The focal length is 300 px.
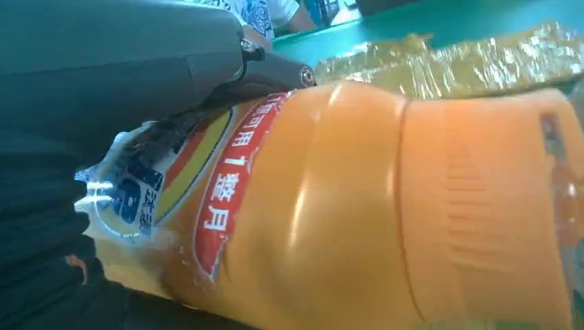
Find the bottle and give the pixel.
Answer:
(359, 207)

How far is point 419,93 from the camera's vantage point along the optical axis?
0.278m

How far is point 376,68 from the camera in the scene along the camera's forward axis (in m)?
0.364

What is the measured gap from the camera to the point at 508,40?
306 mm

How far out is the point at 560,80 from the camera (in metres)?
0.219
